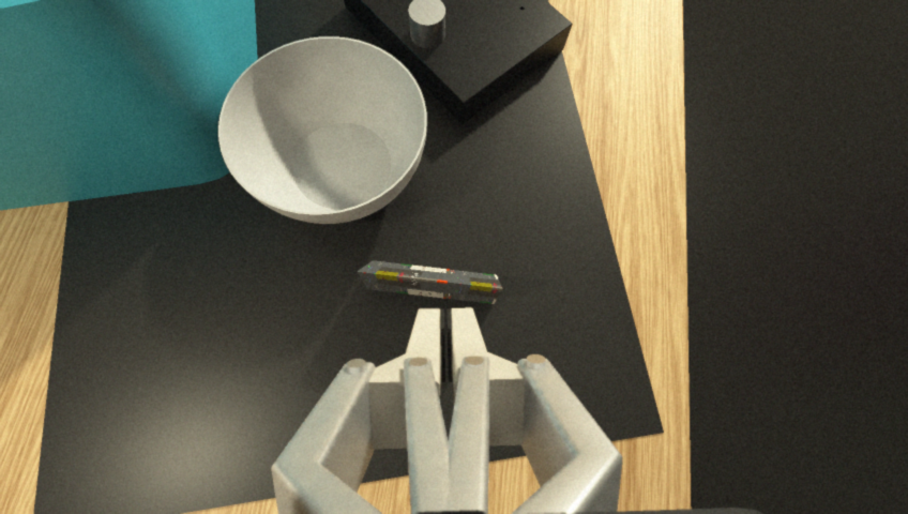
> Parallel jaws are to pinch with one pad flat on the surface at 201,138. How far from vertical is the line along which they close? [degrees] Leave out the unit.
90
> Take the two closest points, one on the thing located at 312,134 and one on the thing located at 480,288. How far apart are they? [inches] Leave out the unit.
1.4
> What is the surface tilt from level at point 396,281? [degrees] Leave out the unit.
89
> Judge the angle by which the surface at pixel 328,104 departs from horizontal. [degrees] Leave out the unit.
51
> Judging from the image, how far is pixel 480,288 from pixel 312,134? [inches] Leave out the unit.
8.2
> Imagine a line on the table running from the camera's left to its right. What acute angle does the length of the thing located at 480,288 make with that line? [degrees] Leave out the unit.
6
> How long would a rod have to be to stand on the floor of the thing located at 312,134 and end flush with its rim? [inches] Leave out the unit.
2.6
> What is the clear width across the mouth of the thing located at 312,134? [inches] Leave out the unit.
5.7
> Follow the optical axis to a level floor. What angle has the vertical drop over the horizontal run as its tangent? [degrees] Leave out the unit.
72
